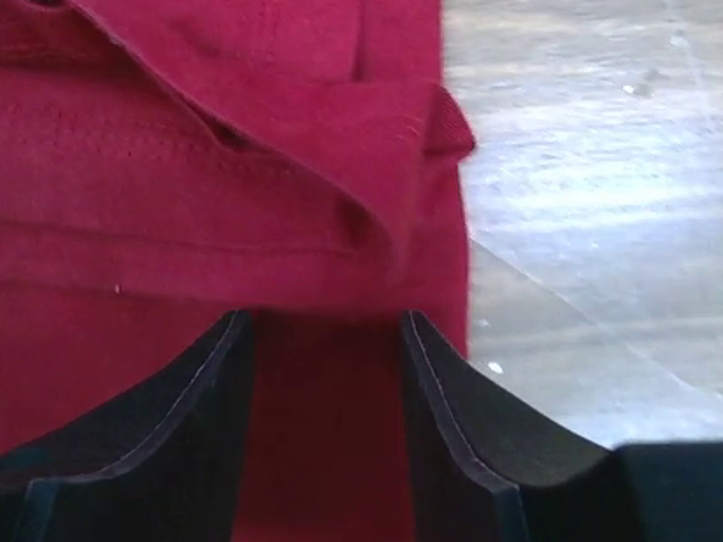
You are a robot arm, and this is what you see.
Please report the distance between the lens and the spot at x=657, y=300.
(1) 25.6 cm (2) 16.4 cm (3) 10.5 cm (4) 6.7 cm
2
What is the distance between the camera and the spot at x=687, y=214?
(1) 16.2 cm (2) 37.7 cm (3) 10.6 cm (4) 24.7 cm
1
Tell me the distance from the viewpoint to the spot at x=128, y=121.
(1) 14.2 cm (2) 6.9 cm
1
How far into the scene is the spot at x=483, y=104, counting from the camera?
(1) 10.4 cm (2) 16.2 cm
2
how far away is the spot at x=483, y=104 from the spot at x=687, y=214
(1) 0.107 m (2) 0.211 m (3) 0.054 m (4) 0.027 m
3
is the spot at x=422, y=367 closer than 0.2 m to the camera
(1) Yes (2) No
1
